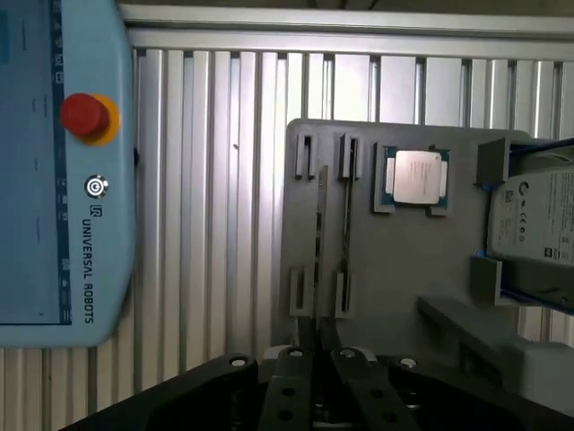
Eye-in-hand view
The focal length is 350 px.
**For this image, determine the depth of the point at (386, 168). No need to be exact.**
28 cm

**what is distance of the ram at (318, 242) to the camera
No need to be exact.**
30 cm

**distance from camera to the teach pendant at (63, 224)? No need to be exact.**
27 cm

